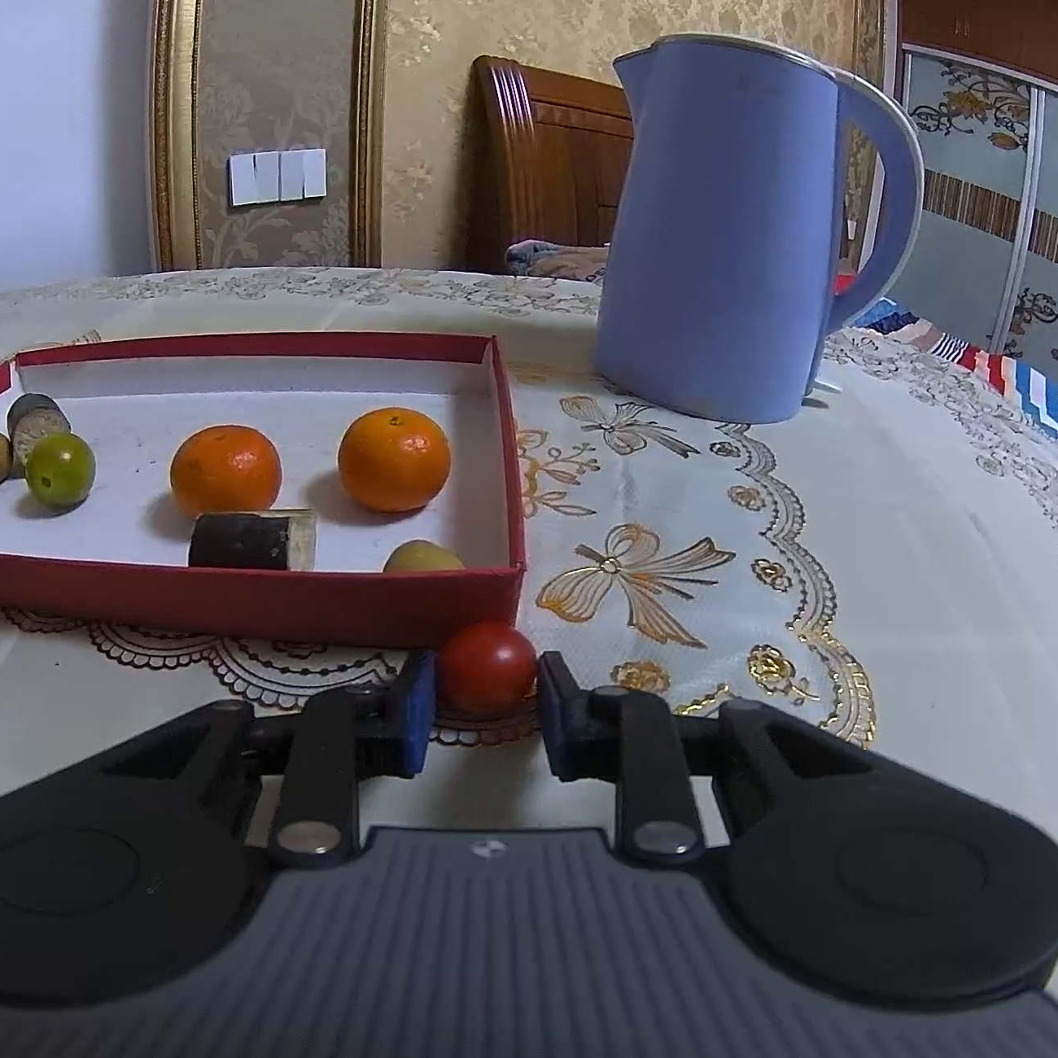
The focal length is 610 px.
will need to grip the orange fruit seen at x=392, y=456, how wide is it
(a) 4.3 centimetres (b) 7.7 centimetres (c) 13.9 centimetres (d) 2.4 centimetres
(a) 4.3 centimetres

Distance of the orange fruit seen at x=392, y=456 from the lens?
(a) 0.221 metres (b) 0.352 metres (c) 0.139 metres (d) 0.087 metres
(a) 0.221 metres

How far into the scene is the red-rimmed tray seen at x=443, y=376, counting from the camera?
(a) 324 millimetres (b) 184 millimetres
(a) 324 millimetres

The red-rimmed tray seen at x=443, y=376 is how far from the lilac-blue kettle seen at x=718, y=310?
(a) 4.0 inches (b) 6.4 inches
(b) 6.4 inches

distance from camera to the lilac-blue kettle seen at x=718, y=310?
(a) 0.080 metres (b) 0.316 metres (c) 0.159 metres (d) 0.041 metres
(b) 0.316 metres

